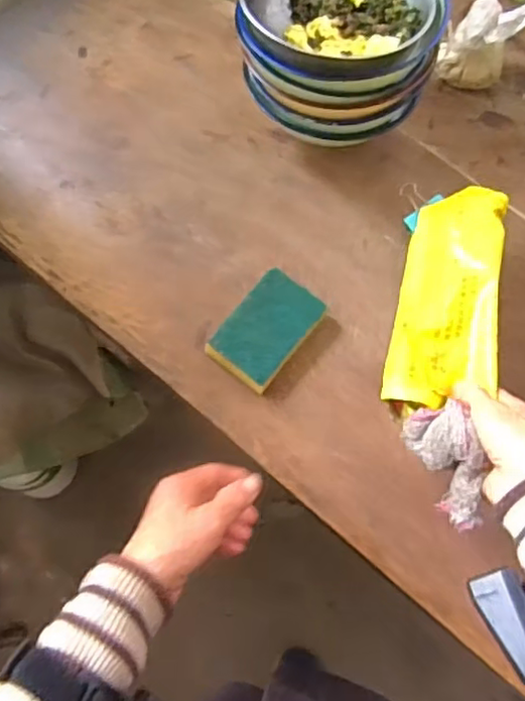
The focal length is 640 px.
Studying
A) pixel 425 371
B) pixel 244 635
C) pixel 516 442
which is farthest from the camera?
pixel 244 635

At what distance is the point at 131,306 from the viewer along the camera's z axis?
1.995 ft

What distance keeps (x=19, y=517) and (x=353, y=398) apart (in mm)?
805

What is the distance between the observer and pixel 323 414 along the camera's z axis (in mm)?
575

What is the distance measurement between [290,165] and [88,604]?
46.5cm

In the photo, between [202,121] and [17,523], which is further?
[17,523]

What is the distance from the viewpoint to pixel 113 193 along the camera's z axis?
2.131ft

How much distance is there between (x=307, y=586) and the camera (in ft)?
3.66

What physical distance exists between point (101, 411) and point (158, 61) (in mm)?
533

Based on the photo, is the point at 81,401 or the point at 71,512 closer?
the point at 81,401

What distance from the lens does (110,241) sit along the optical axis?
63.2cm

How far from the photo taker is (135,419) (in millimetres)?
1009

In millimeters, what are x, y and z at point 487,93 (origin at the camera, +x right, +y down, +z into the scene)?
(243, -278, 689)

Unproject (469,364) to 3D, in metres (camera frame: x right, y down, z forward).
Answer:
(0.160, 0.011, 0.500)

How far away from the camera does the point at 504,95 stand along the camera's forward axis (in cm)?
68.9

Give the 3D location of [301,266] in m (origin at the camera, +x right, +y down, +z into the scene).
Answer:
(0.038, -0.082, 0.624)

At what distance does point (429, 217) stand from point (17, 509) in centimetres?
91.9

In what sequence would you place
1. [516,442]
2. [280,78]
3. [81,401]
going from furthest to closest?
[81,401], [280,78], [516,442]

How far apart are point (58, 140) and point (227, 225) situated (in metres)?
0.21

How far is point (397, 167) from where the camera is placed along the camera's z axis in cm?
66.1

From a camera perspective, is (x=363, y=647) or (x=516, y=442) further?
(x=363, y=647)

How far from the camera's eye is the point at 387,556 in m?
0.54

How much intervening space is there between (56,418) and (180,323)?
47.3cm
